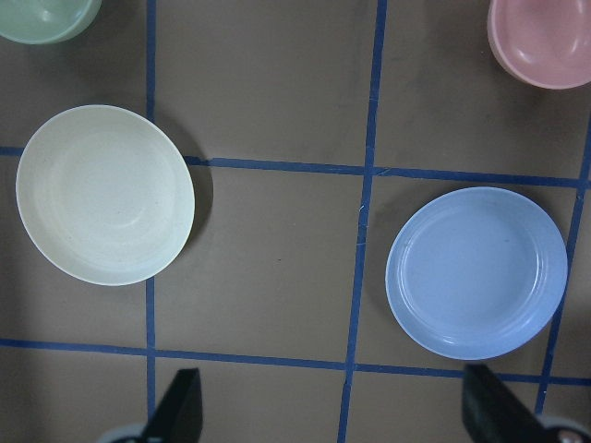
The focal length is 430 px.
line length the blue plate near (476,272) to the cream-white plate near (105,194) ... 43.8 centimetres
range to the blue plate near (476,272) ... 50.0 centimetres
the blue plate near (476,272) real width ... 20.1 centimetres
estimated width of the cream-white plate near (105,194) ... 20.0 centimetres
